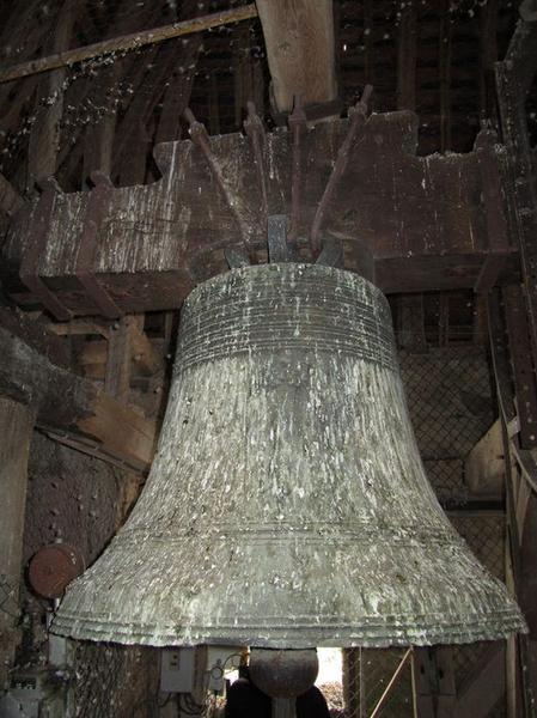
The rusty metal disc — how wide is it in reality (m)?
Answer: 0.19
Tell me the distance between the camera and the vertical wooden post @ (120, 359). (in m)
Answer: 3.62
